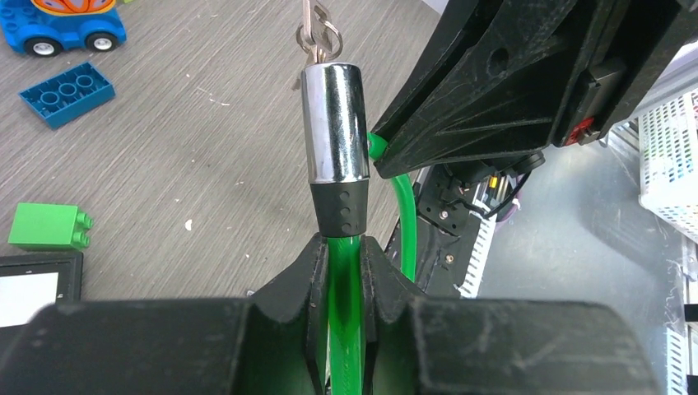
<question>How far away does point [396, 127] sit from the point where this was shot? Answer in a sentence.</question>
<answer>The camera is 166 millimeters from point [396, 127].</answer>
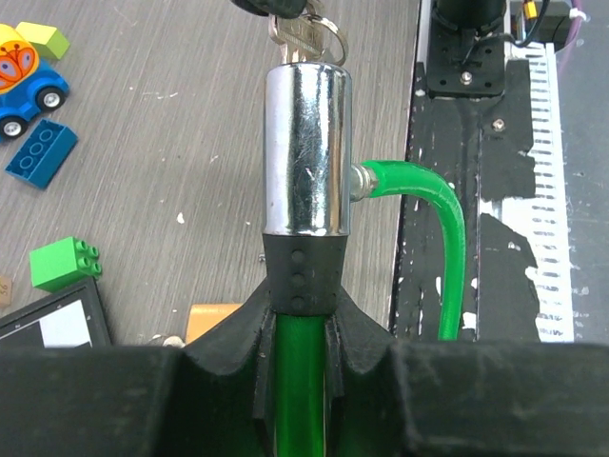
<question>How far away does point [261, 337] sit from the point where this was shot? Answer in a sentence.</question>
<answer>The camera is 88 millimeters from point [261, 337].</answer>
